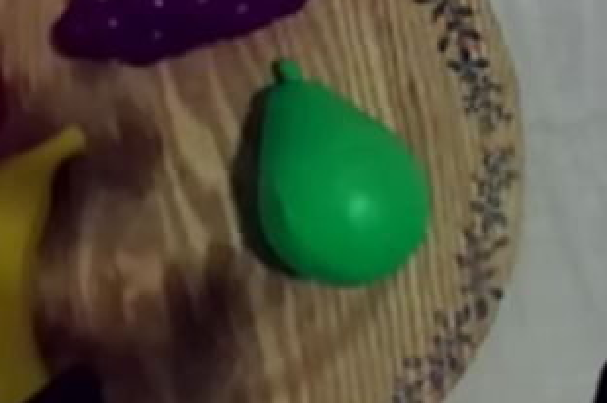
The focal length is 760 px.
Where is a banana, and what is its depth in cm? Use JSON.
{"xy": [2, 214], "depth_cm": 26.3}
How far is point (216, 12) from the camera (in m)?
0.281
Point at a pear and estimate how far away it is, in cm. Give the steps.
Location: (345, 184)
Endpoints: (260, 144), (416, 252)
Size in the image = √((416 - 260)² + (252 - 144)²) = 190 px
Real size ≈ 7.4 cm
Depth = focal length · real size / size in the image = 760 · 7.4 / 190 = 29.6 cm
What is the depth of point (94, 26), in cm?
28.1
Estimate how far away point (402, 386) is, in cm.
33.9
